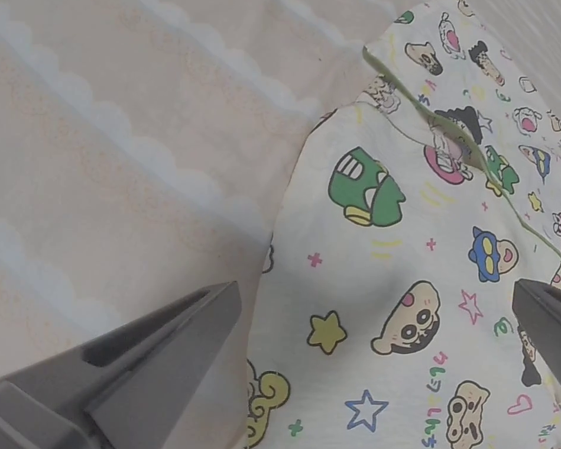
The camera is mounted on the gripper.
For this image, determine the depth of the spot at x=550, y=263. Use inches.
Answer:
around 8.4 in
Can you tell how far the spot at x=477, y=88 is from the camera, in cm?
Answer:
around 24.6 cm
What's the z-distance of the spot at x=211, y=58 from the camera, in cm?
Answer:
around 17.1 cm
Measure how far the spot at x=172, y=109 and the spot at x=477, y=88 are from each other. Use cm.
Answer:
around 28.1 cm
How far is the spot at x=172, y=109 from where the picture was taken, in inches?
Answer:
around 6.3 in
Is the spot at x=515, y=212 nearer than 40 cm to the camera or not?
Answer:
yes
